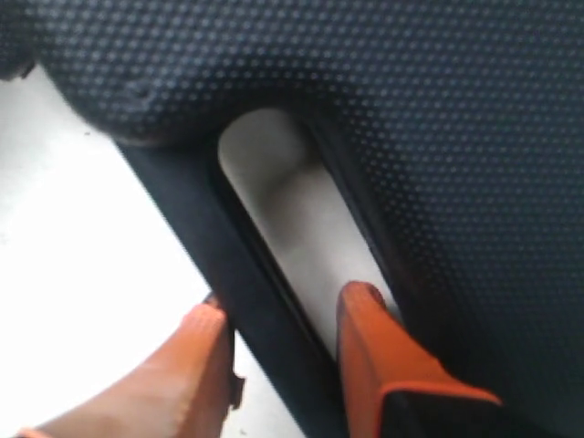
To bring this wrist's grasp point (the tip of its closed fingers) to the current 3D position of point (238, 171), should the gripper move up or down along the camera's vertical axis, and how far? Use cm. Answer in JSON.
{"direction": "up", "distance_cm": 4.0}

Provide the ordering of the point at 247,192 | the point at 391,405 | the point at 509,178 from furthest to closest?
1. the point at 247,192
2. the point at 509,178
3. the point at 391,405

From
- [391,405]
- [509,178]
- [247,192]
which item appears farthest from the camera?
[247,192]

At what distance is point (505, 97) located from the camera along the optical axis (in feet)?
0.274

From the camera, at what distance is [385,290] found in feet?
0.464

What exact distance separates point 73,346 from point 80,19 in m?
0.110

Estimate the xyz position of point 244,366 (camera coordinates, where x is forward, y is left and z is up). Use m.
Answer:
(0.078, 0.008, -0.029)

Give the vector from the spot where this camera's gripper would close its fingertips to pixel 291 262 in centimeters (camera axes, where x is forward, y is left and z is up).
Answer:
(1.8, -0.1, 1.3)

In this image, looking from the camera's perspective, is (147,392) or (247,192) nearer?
(147,392)

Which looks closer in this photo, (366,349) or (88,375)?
(366,349)

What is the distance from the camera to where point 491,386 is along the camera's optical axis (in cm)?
10.4

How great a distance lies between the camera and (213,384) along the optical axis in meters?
0.072

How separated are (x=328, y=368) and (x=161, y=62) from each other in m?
0.057

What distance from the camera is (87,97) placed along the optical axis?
7.2cm

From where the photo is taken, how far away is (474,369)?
0.103 m

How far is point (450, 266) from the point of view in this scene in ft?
0.309

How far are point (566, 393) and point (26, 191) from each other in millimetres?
148

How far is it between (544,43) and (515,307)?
0.054m

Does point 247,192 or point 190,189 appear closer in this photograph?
point 190,189

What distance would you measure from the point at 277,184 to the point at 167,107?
0.063m

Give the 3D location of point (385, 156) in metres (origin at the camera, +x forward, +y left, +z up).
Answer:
(0.084, -0.018, 0.008)

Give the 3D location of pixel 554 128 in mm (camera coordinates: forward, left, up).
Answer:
(86, -50, 14)

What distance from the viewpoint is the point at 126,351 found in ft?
0.472

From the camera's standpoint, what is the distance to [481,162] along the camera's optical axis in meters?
0.086

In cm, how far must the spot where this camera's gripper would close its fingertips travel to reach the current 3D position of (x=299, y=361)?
2.6

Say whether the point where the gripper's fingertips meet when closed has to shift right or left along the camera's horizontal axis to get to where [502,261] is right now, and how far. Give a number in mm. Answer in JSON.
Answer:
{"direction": "right", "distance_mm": 45}

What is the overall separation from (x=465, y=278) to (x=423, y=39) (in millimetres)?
49
